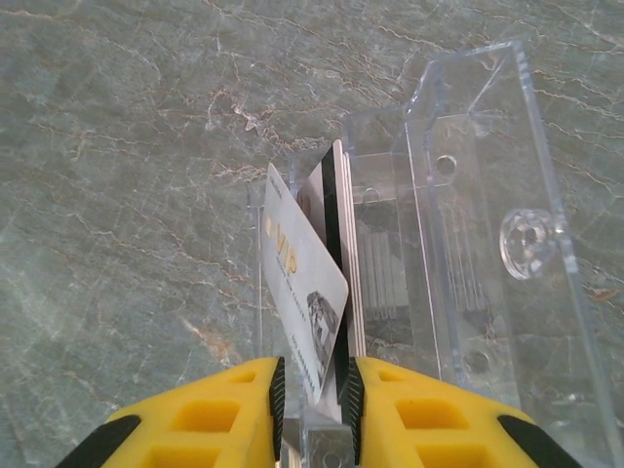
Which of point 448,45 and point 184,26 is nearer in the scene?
point 448,45

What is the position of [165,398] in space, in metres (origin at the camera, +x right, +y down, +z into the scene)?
(-0.028, 0.031, 0.069)

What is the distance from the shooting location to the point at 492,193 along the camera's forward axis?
188 millimetres

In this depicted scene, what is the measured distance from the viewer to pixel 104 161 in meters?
0.229

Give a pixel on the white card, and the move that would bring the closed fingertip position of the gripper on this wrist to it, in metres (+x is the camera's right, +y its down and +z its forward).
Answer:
(302, 283), offset (-0.005, -0.017, 0.040)

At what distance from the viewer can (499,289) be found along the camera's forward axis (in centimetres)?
17.6

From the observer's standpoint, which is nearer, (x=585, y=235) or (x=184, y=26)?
(x=585, y=235)

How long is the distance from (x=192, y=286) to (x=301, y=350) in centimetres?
8.7

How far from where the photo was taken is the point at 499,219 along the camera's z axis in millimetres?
184

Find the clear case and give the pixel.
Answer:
(468, 244)

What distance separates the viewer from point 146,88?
239mm

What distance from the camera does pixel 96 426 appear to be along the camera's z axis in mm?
188

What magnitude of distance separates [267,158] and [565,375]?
176mm

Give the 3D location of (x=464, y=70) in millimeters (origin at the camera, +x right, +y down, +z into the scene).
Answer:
(82, -88, 208)

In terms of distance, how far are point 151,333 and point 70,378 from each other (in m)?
0.049

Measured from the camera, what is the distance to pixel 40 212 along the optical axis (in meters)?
0.227

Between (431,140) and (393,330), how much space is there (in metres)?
0.099

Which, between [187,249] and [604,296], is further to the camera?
[187,249]

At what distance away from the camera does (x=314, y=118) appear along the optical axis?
8.44 inches
